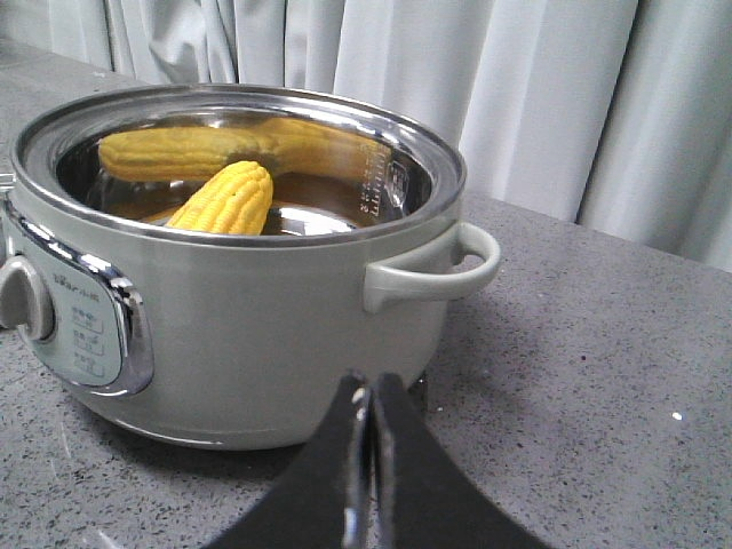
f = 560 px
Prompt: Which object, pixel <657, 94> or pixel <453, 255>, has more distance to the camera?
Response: Pixel <657, 94>.

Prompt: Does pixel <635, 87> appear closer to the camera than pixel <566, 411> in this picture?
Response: No.

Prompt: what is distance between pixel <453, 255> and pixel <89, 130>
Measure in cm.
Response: 23 centimeters.

